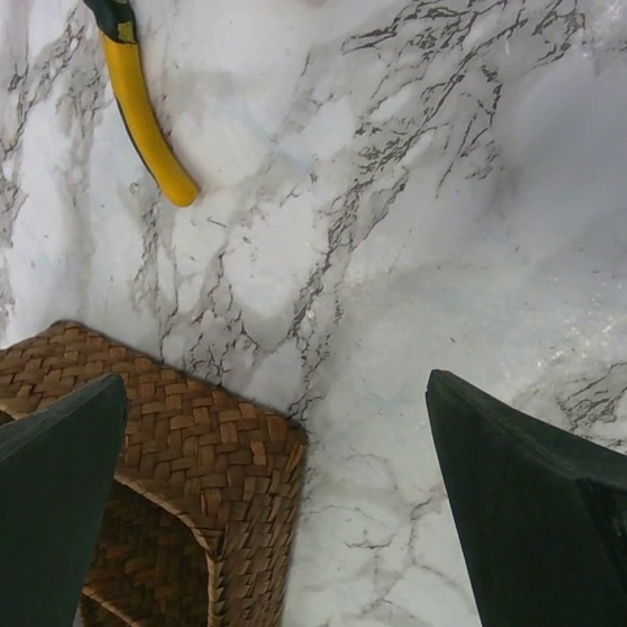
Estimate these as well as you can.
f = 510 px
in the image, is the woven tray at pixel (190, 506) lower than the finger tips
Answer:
yes
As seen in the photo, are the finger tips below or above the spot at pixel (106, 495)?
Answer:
above
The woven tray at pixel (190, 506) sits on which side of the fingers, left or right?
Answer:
left
